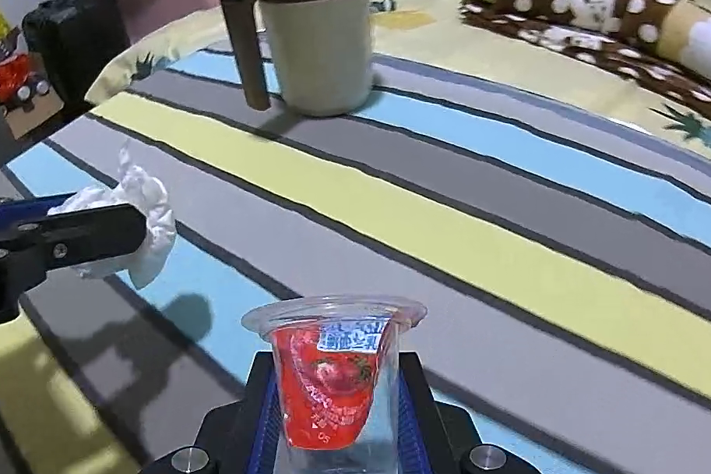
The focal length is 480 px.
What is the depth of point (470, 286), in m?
0.226
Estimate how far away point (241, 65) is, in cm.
30.3
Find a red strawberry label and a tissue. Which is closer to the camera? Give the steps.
Red strawberry label: at (326, 364), depth ≈ 10.1 cm
Tissue: at (136, 188), depth ≈ 18.5 cm
Comparison: 10.1 < 18.5
Closer to the camera: red strawberry label
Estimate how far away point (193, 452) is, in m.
0.079
